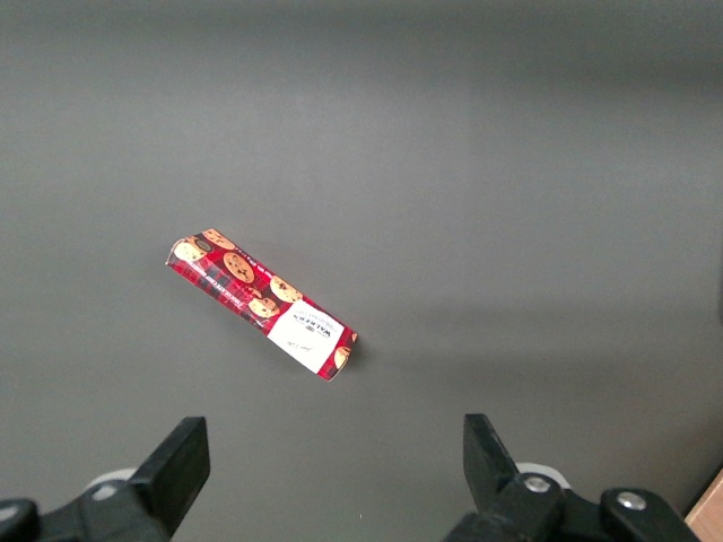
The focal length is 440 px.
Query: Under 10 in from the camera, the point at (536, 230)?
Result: No.
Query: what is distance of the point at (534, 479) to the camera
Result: 3.9 in or so.
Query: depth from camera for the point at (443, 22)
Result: It's about 19.6 in away.
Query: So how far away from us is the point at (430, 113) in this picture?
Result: Close to 20.4 in.
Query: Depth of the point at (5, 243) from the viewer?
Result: 20.0 in.
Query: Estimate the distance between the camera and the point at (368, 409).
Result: It's about 23.0 in away.
